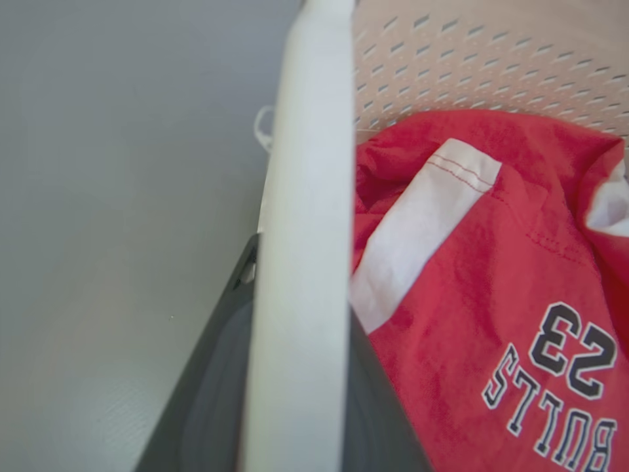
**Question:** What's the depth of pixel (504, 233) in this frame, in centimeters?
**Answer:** 13.3 cm.

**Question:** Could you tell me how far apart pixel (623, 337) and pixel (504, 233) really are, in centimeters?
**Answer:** 6.4 cm.

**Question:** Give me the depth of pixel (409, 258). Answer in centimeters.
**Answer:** 13.0 cm.

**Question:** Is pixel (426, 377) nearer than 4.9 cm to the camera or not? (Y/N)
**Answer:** N.

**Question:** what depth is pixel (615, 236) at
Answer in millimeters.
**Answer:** 138 mm.

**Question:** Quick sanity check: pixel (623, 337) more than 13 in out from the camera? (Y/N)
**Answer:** N.

